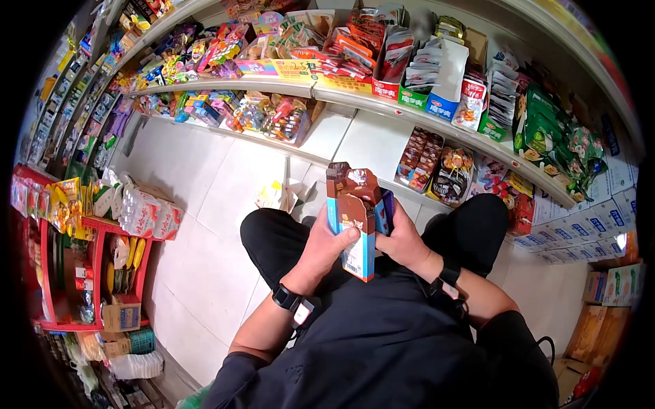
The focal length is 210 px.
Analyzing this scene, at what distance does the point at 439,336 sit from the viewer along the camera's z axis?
228mm

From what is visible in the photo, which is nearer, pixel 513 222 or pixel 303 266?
pixel 303 266

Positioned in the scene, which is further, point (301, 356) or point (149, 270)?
point (149, 270)

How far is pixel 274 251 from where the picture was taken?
50.4cm

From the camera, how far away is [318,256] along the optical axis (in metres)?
0.340

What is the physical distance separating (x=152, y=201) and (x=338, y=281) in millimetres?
1209

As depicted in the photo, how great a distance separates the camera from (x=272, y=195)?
1.016m

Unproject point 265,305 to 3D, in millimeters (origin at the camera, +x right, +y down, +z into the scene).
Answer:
(-123, 178, 345)

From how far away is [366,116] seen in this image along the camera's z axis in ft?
2.814

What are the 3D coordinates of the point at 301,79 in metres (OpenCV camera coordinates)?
(-0.088, -0.370, 0.517)

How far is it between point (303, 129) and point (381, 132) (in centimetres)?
34.6

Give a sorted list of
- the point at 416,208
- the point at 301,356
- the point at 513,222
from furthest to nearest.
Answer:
the point at 416,208, the point at 513,222, the point at 301,356

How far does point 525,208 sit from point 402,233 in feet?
2.343

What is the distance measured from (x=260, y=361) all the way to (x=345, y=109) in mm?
959

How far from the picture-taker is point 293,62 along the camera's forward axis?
46.5 cm

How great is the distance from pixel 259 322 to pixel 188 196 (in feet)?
4.181

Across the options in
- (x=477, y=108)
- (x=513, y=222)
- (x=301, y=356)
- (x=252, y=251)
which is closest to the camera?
(x=301, y=356)

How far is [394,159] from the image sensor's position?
2.611 feet

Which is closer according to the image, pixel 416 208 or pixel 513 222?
pixel 513 222

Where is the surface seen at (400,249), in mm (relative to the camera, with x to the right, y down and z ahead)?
(109, 66, 321)

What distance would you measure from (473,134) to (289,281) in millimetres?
524

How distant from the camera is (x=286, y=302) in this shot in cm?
33.6

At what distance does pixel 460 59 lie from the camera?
357 millimetres
